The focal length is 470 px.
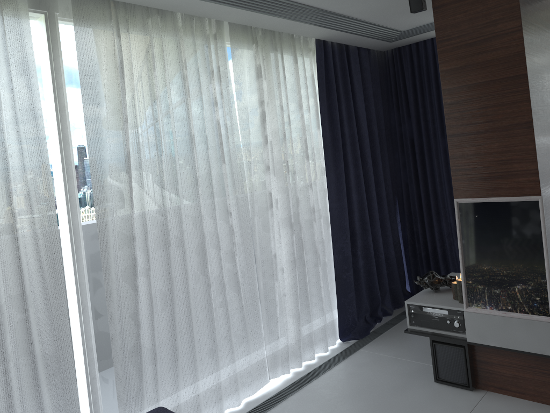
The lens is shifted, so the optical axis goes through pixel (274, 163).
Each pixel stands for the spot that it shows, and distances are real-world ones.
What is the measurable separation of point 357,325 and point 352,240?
726mm

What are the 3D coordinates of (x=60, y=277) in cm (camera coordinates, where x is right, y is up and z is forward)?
(-108, -57, 239)

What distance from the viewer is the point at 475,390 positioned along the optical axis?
9.75 feet

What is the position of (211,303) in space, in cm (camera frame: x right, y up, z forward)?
(-40, -87, 297)

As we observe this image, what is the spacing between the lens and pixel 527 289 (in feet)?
8.92

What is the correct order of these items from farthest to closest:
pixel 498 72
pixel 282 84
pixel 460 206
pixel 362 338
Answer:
pixel 362 338
pixel 282 84
pixel 460 206
pixel 498 72

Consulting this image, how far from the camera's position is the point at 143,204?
2.71 metres

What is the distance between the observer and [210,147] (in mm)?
3145

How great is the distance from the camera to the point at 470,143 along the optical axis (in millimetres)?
2903

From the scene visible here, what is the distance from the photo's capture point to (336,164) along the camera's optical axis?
4099 mm

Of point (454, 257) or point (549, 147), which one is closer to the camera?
point (549, 147)

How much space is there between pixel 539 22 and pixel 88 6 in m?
2.68

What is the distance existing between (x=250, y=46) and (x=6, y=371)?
8.06ft

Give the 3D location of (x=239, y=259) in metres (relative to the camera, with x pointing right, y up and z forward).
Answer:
(-0.24, -0.65, 3.25)

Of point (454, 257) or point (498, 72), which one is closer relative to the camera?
point (498, 72)

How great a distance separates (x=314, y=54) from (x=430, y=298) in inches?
83.7

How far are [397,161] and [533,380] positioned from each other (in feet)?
7.98

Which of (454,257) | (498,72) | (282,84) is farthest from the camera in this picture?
(454,257)

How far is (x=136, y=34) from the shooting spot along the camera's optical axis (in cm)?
281

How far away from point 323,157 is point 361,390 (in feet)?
5.79

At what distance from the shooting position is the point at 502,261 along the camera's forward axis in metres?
2.81

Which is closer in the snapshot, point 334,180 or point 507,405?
point 507,405

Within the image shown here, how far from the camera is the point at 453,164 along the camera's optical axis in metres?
2.98
